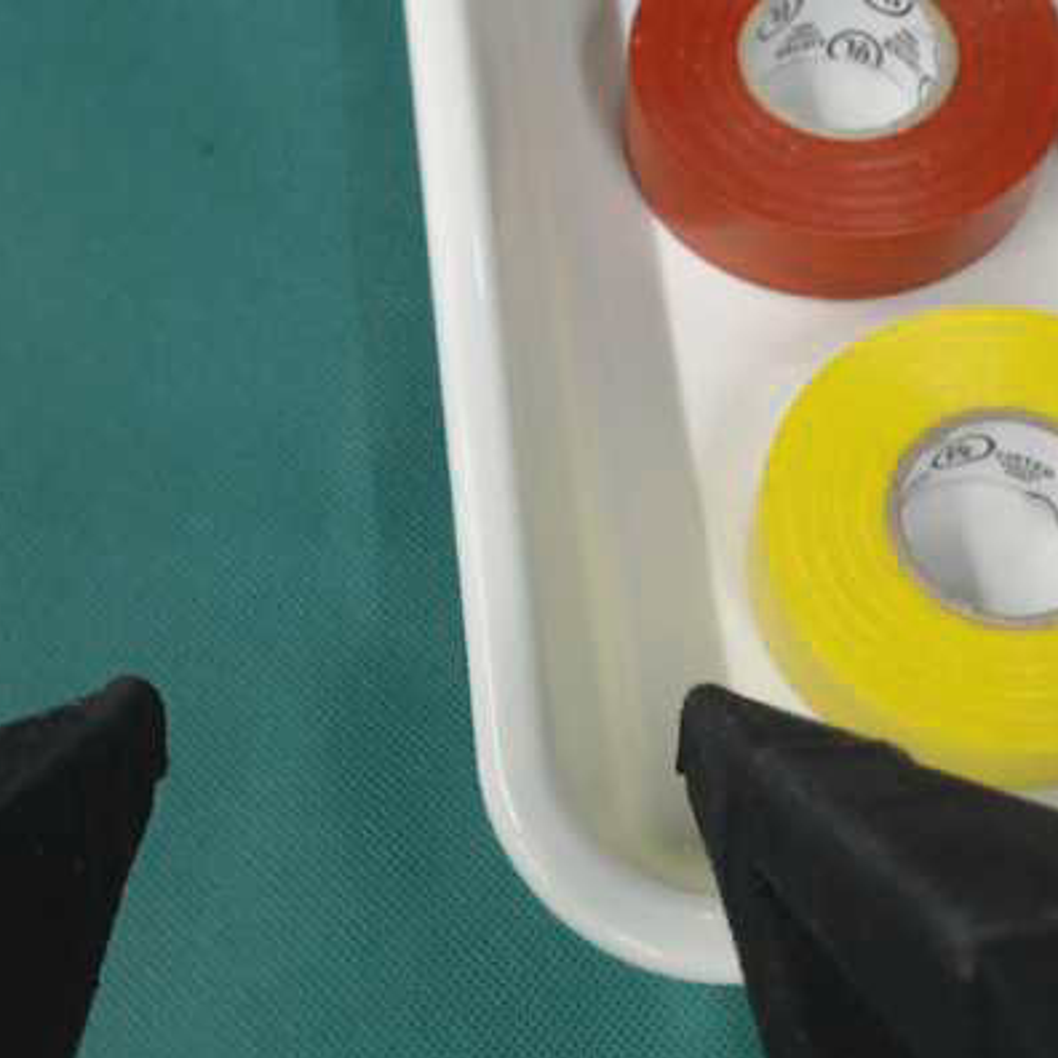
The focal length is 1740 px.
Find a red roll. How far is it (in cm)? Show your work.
Location: (805, 212)
Endpoints: (629, 148), (1048, 148)
Apparent size = 1048 - 629 = 419 px
Real size ~ 7.0 cm
Depth = focal length * real size / apparent size = 1740 * 7.0 / 419 = 29.1 cm
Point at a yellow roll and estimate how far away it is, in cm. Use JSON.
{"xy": [995, 701], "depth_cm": 25.2}
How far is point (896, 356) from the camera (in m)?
0.275
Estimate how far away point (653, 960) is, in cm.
21.8
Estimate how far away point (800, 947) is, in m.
0.130
